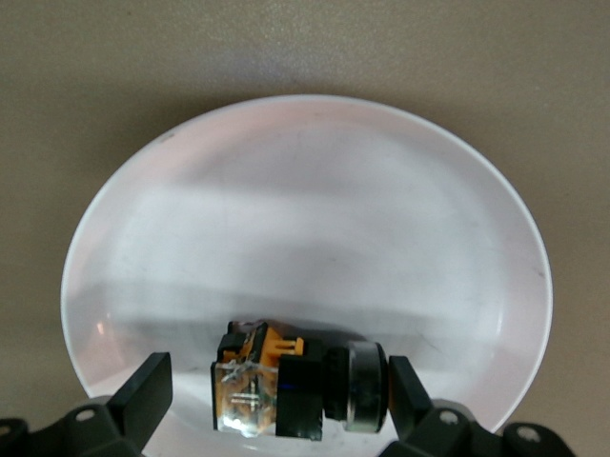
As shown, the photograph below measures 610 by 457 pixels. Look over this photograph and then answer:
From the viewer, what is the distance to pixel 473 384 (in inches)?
6.38

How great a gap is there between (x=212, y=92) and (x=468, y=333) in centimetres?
14.1

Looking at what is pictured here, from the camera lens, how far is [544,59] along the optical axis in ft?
0.411

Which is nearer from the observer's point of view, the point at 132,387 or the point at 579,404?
the point at 132,387

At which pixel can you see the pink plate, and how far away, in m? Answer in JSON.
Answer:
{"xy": [306, 209], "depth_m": 0.140}

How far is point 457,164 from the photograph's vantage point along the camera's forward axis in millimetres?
126

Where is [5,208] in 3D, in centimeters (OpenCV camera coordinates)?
(-11.8, -0.9, 14.3)

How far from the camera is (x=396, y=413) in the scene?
134mm

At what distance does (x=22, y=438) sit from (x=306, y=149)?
120 millimetres

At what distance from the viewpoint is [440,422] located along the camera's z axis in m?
0.102

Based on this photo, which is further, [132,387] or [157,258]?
[157,258]

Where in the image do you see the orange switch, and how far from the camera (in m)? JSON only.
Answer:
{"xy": [299, 389], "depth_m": 0.135}

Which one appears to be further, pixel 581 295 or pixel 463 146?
pixel 581 295

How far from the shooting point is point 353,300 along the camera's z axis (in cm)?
15.4

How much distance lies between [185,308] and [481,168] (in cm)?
12.5

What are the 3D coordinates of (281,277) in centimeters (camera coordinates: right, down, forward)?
(-1.0, 1.9, 15.0)

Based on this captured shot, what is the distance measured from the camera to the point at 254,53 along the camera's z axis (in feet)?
0.407

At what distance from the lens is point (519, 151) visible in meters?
0.136

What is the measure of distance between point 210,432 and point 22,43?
6.87 inches
